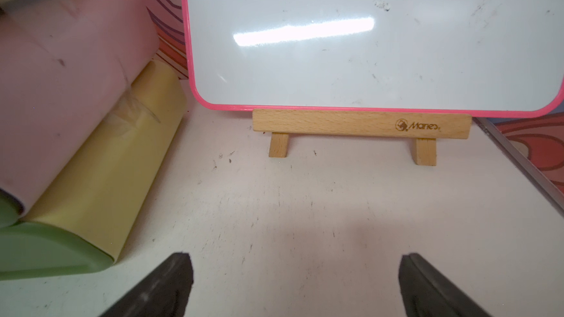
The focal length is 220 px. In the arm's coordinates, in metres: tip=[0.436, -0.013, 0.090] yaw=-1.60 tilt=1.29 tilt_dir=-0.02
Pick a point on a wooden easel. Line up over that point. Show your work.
Wooden easel: at (362, 123)
Where the gripper would land: (304, 311)
Error right in the picture ≈ 0.057 m
Error up in the picture ≈ 0.131 m
Picture right, in the arm's axes = (cos(yaw), sin(yaw)) = (cos(-1.60), sin(-1.60)) = (-0.029, -1.000)
Picture up, in the arm's axes = (-sin(yaw), cos(yaw)) = (1.000, -0.029)
Move = error right * picture right + error up * picture up = 0.057 * (-0.029, -1.000) + 0.131 * (1.000, -0.029) = (0.129, -0.061) m
Target = tip + move = (0.436, -0.013) + (0.129, -0.061) = (0.565, -0.074) m
Distance to move = sqrt(0.129^2 + (-0.061)^2) = 0.143 m
Lined up already (within 0.02 m)? 0.143 >= 0.02, so no
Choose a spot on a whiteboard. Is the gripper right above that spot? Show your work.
Whiteboard: at (368, 33)
Where the gripper would land: (304, 311)
Error right in the picture ≈ 0.062 m
Error up in the picture ≈ 0.177 m
Picture right, in the arm's axes = (cos(yaw), sin(yaw)) = (cos(-1.60), sin(-1.60)) = (-0.029, -1.000)
Picture up, in the arm's axes = (-sin(yaw), cos(yaw)) = (1.000, -0.029)
Move = error right * picture right + error up * picture up = 0.062 * (-0.029, -1.000) + 0.177 * (1.000, -0.029) = (0.175, -0.067) m
Target = tip + move = (0.436, -0.013) + (0.175, -0.067) = (0.611, -0.080) m
Distance to move = sqrt(0.175^2 + (-0.067)^2) = 0.187 m
Lined up (within 0.02 m)? 0.187 >= 0.02, so no
